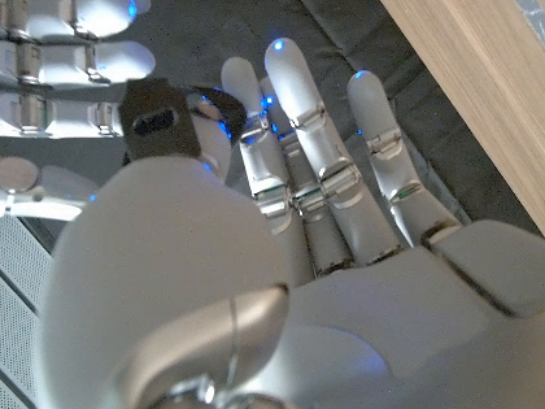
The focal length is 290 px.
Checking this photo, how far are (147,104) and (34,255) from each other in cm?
160.1

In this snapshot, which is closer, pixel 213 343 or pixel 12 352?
pixel 213 343

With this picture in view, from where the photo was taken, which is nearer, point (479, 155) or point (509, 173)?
point (509, 173)

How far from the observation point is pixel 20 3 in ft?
0.45

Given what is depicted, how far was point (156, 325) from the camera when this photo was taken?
0.04 metres

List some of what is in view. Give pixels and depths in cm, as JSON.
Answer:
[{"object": "velcro strap", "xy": [166, 123], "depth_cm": 7.4}]

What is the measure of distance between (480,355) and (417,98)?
1.638ft

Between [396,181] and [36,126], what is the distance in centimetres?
16.6

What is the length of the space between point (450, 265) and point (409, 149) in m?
0.47

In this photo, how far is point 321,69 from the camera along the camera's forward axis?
496 millimetres

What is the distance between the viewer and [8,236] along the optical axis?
1.32 metres

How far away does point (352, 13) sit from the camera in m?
0.47

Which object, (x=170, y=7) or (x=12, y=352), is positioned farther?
(x=12, y=352)

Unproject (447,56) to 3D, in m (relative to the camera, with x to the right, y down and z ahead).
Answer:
(0.210, -0.163, 0.328)

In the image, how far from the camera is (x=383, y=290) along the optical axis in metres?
0.06

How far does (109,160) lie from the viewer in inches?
25.71

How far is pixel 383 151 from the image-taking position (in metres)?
0.11

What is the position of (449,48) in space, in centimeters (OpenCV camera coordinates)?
(20.3, -16.4, 31.2)
